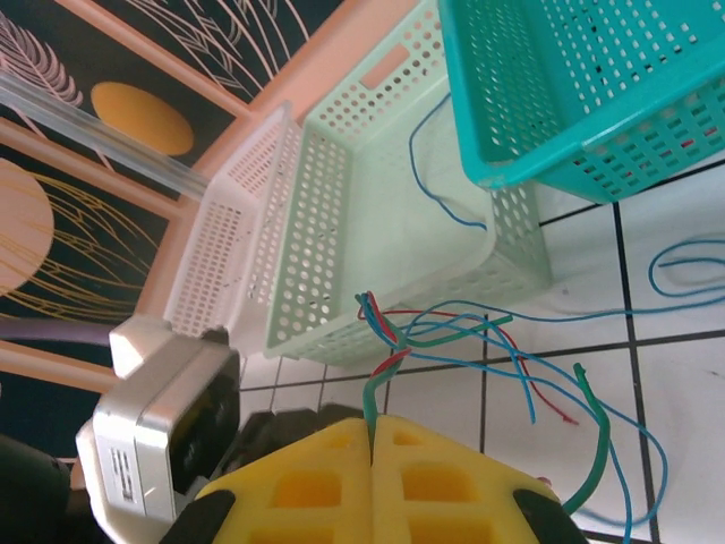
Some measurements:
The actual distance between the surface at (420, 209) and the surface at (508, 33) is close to 170 millimeters.
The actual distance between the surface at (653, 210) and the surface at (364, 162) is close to 371 millimeters.
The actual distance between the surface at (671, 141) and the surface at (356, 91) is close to 380 millimeters.
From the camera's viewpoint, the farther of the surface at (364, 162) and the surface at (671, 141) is the surface at (364, 162).
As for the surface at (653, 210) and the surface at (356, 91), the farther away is the surface at (356, 91).
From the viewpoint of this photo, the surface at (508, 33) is 377 millimeters away.
